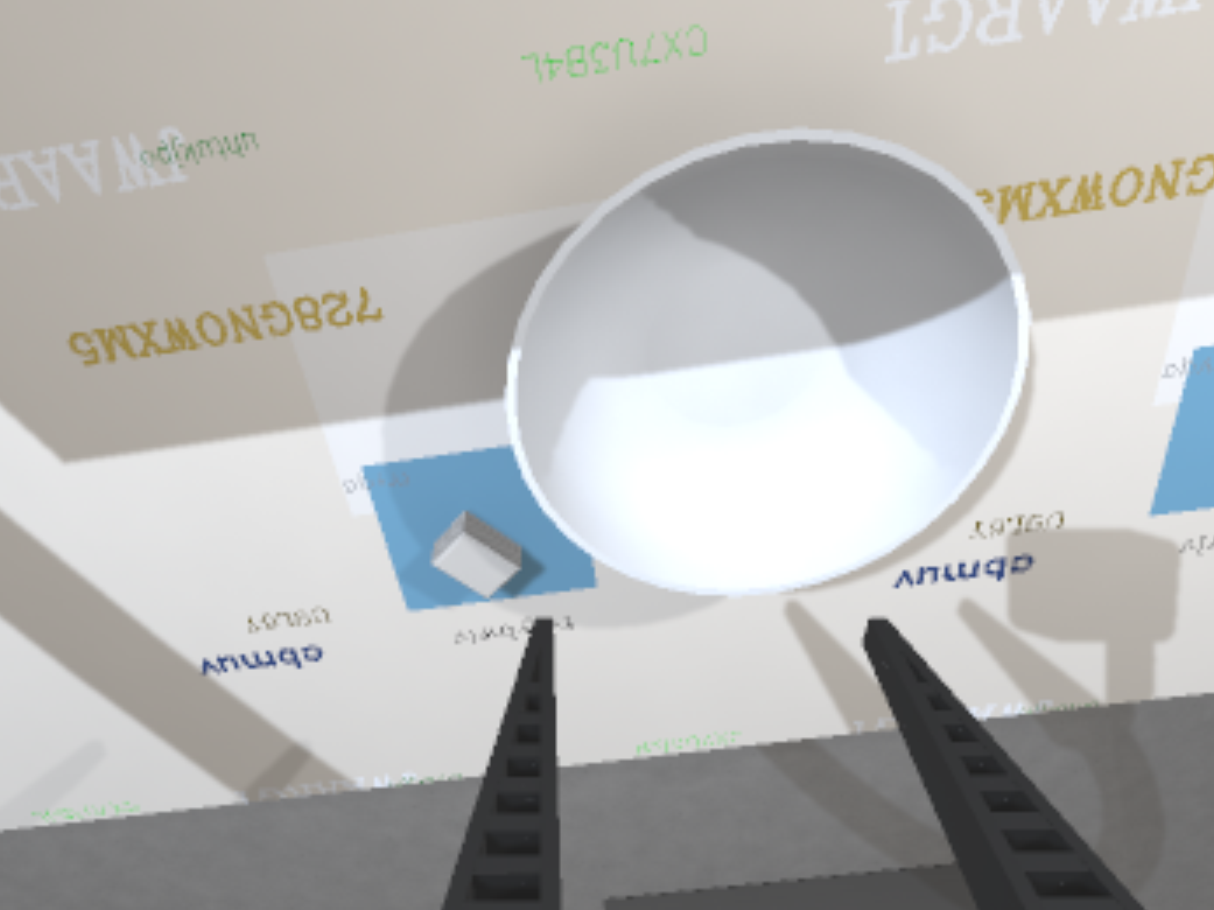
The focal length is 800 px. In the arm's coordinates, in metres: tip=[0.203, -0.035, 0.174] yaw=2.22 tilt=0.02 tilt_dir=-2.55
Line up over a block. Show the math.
Block: pixel (477, 554)
Spot straight below the gripper: (634, 348)
Offset right in the image ≈ -0.057 m
Offset up in the image ≈ -0.081 m
Image right, in the arm's axes = (cos(yaw), sin(yaw)) = (cos(2.22), sin(2.22)) = (-0.605, 0.797)
Image up, in the arm's axes = (-sin(yaw), cos(yaw)) = (-0.797, -0.605)
Move = offset right × image right + offset up × image up = -0.057 × (-0.605, 0.797) + (-0.081) × (-0.797, -0.605) = (0.099, 0.004) m
Target = tip + move = (0.203, -0.035) + (0.099, 0.004) = (0.302, -0.031) m
Distance to move = √(0.099² + 0.004²) = 0.099 m
Lined up already (within 0.02 m)? 0.099 ≥ 0.02, so no
